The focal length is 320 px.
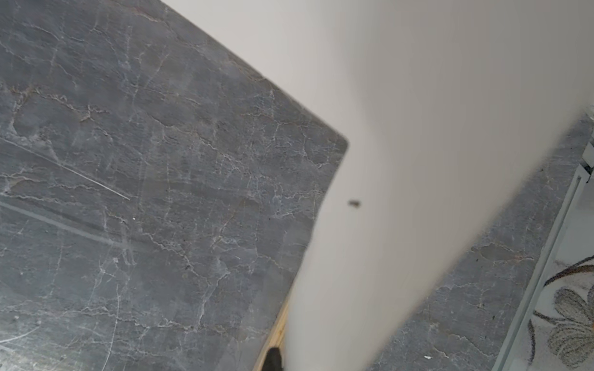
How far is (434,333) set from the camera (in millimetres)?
318

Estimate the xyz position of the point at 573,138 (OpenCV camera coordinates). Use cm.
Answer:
(31.0, -5.0, 37.9)

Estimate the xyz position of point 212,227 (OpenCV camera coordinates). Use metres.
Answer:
(-0.060, 0.028, 0.227)

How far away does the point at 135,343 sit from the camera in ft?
0.70

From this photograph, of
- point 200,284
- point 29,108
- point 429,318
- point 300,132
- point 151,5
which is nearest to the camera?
point 29,108

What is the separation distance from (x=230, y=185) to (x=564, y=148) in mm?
374

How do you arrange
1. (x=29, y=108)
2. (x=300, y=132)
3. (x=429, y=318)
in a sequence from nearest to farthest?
(x=29, y=108)
(x=300, y=132)
(x=429, y=318)

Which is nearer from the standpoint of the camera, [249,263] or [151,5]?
[151,5]

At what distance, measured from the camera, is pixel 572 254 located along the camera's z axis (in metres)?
0.44

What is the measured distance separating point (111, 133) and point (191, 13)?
0.09 m

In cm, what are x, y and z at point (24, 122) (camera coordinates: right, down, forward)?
(-15.6, -3.4, 18.0)

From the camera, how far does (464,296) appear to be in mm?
330

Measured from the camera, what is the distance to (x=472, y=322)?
337 millimetres

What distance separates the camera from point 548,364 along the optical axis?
1.318ft

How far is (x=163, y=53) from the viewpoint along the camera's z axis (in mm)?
206

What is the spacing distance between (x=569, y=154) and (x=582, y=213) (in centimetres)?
12.0

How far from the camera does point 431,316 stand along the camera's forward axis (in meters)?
0.32

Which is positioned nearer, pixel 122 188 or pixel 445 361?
pixel 122 188

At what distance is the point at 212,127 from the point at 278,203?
0.231ft

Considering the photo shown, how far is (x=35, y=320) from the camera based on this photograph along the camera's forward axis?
0.19 metres

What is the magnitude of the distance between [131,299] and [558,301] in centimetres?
48.9

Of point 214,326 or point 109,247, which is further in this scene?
point 214,326

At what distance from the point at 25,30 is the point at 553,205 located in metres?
0.49
